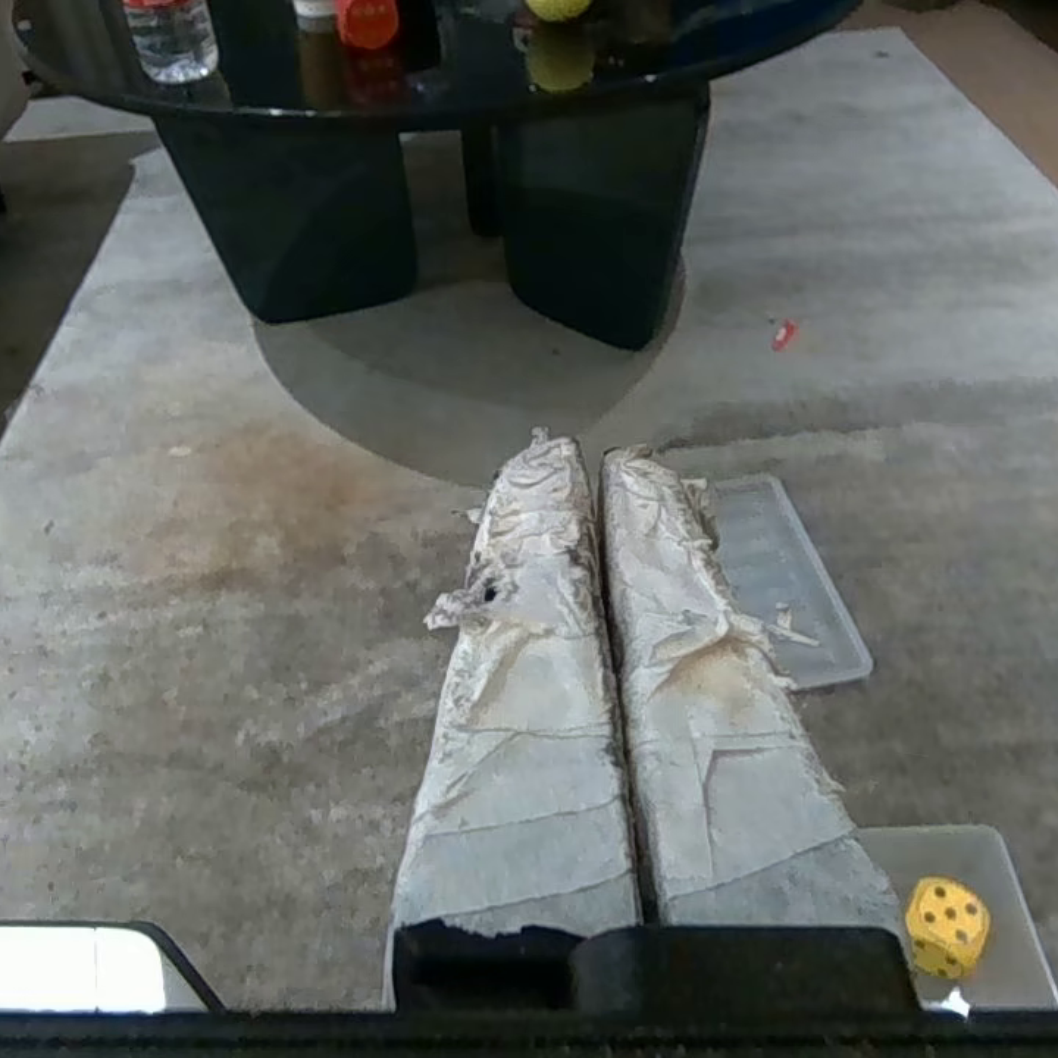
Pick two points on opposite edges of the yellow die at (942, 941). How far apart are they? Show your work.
Actual size ≈ 6.7 cm
Endpoints: (932, 975), (960, 882)
Size in the image = √((960 − 932)² + (975 − 882)²) = 97 px
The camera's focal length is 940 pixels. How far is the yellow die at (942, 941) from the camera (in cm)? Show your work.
Distance = focal length × actual size ÷ size in the image = 940 × 6.7 ÷ 97 = 64.9 cm
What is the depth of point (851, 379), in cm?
117.1
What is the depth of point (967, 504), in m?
1.009
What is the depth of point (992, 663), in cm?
86.7
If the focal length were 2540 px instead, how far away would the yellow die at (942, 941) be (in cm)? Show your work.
Distance = focal length × actual size ÷ size in the image = 2540 × 6.7 ÷ 97 = 175.4 cm
